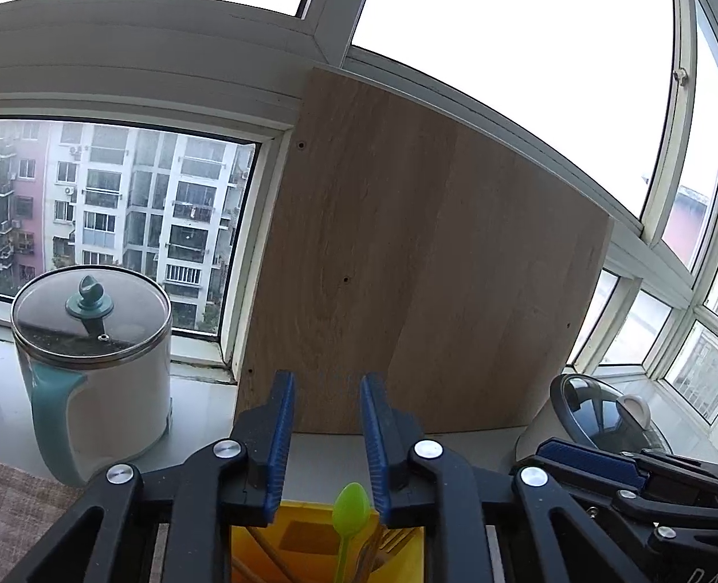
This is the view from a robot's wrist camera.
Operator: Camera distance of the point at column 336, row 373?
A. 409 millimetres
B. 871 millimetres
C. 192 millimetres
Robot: A
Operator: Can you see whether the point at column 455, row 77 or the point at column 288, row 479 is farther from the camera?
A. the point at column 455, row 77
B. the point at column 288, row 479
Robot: A
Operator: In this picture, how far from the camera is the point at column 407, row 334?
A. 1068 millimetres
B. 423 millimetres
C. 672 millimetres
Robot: B
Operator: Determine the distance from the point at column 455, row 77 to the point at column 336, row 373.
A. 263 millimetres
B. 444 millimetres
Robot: B
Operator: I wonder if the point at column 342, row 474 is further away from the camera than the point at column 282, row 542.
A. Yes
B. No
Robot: A
